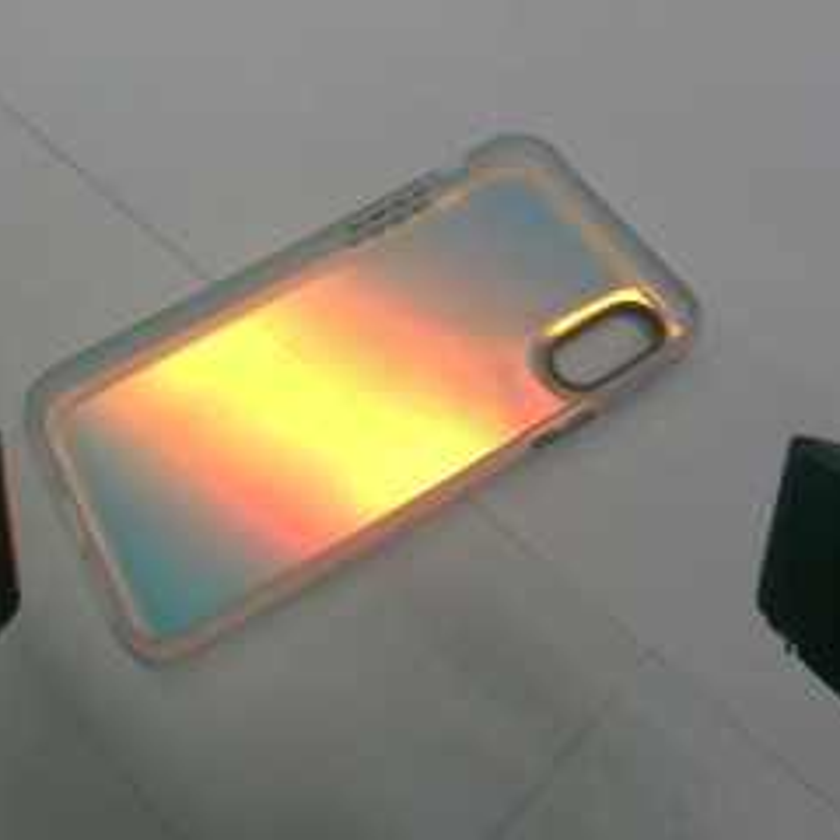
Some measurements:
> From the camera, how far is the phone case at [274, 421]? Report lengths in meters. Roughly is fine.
Estimated at 0.18 m.
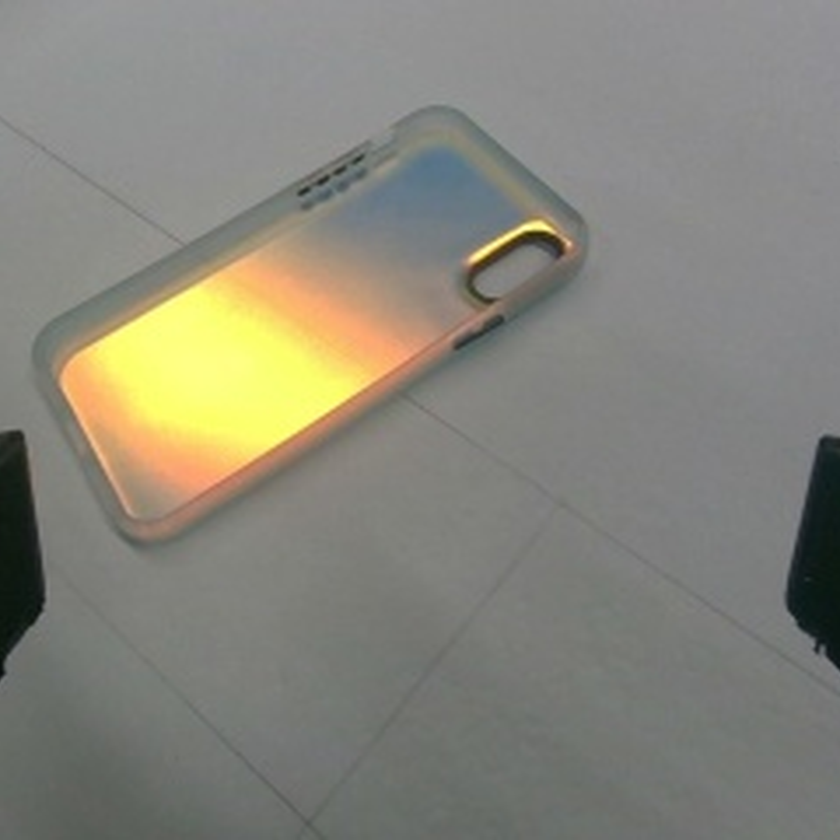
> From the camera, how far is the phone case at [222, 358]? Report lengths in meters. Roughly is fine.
Estimated at 0.21 m.
